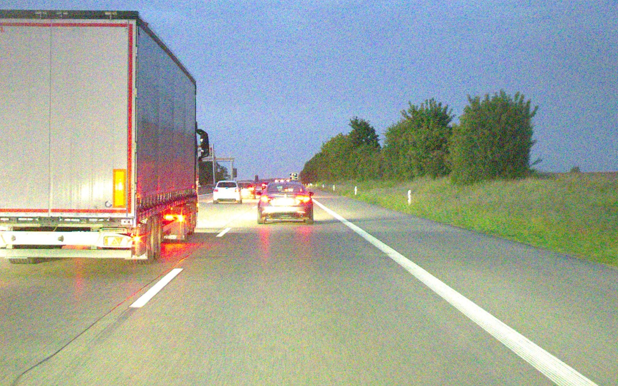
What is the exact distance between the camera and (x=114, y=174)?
57.4 feet

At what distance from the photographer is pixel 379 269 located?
20826mm

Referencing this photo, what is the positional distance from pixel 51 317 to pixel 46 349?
8.67ft

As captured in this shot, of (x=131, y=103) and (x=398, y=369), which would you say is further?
(x=131, y=103)

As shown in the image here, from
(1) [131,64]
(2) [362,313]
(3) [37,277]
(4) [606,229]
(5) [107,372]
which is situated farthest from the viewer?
(4) [606,229]

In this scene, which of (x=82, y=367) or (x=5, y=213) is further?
(x=5, y=213)

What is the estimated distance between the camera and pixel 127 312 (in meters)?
14.3

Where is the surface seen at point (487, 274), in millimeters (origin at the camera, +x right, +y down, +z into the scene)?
(2796, 1272, 19897)

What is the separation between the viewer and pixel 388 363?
34.1 ft

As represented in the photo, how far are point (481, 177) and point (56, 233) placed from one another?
49.8 m

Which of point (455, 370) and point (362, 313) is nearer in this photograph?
point (455, 370)

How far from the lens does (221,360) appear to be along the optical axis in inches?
418

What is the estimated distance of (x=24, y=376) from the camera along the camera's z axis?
9.66 metres

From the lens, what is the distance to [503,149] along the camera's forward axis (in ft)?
220

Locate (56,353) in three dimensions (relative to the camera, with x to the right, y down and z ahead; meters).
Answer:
(-2.16, 1.37, 10.87)

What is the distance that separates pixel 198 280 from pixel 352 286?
242 cm

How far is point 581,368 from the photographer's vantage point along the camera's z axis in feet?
34.0

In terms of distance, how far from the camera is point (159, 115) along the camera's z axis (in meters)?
20.7

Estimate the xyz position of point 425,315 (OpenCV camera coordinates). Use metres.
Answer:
(1.30, 1.36, 14.18)

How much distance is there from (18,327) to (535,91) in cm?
5850

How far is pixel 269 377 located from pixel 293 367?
1.99 ft

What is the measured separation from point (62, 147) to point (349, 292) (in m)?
4.41

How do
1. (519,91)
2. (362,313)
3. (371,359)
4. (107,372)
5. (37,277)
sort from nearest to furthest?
(107,372), (371,359), (362,313), (37,277), (519,91)
